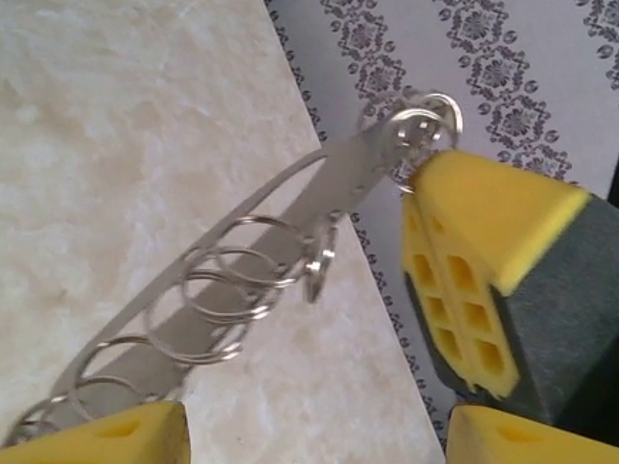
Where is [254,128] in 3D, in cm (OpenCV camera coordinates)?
(-5.8, -10.8, 58.7)

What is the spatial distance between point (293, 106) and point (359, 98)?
0.106m

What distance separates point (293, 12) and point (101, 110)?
39.8cm

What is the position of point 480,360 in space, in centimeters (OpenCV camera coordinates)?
(4.5, 3.4, 14.8)

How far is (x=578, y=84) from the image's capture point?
584mm

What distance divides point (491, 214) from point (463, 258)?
0.042ft

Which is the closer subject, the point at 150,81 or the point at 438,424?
the point at 150,81

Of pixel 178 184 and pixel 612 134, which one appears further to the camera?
pixel 612 134

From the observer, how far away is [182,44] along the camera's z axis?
1.781 feet

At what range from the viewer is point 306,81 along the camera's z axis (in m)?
0.761

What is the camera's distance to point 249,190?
0.550 metres

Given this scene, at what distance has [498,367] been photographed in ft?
0.471

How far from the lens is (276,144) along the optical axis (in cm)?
61.0

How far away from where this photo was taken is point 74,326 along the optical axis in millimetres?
365

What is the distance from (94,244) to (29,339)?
8.2cm

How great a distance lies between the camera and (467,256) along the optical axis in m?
0.137

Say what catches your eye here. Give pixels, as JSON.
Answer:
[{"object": "keyring", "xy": [346, 158]}]

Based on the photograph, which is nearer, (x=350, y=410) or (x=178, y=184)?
(x=178, y=184)
